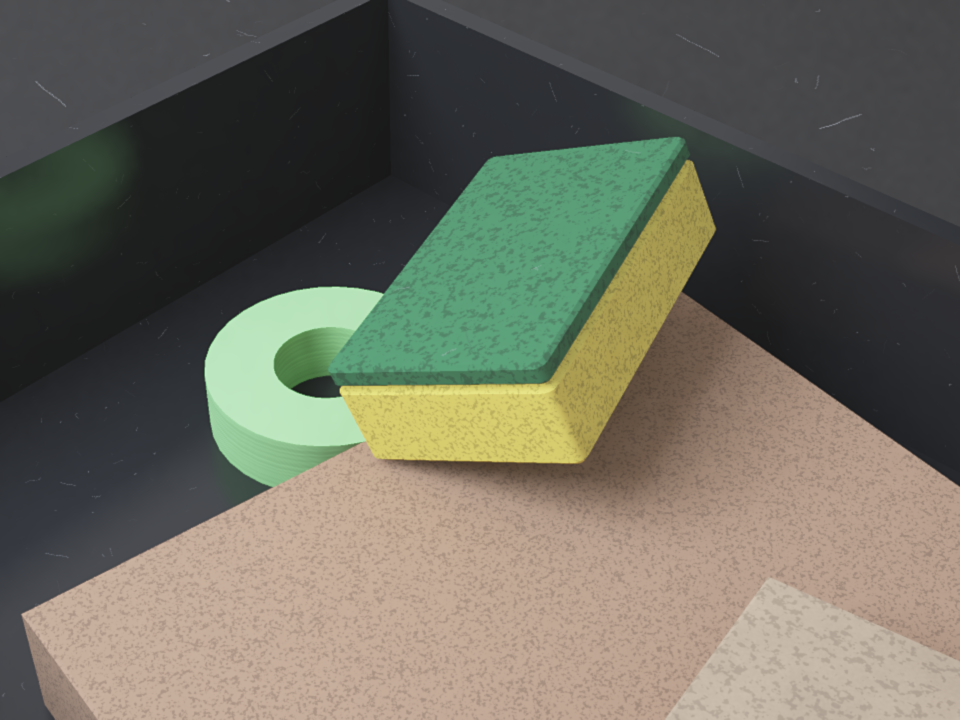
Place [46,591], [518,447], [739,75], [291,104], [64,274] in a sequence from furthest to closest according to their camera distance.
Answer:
[739,75], [291,104], [64,274], [46,591], [518,447]

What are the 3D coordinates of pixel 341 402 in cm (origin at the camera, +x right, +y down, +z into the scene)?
(-3.9, 1.2, 43.0)

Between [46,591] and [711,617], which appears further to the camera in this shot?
[46,591]

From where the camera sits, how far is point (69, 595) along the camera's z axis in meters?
0.353

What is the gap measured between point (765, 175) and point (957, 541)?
121 millimetres

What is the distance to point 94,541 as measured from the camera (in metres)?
0.413

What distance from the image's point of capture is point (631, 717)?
33.1 cm

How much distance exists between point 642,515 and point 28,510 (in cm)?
17.0

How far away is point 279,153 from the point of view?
50.1 centimetres

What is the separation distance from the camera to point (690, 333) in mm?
432

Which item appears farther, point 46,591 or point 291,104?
point 291,104

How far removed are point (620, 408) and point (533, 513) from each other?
0.046m

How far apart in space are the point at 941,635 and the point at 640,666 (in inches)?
2.78

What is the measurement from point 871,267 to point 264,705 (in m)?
0.209

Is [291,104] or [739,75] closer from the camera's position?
[291,104]

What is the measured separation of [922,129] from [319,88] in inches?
9.47

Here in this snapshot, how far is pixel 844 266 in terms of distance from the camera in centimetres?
43.3

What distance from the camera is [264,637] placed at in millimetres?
345

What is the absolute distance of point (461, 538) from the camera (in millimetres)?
370

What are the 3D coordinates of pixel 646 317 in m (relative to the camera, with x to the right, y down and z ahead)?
(0.041, -0.011, 0.381)

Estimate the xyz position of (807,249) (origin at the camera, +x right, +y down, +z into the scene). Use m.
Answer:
(0.094, -0.032, 0.439)

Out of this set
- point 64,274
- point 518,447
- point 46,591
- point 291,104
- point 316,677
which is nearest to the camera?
point 316,677

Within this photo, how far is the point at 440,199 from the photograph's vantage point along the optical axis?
21.28 inches
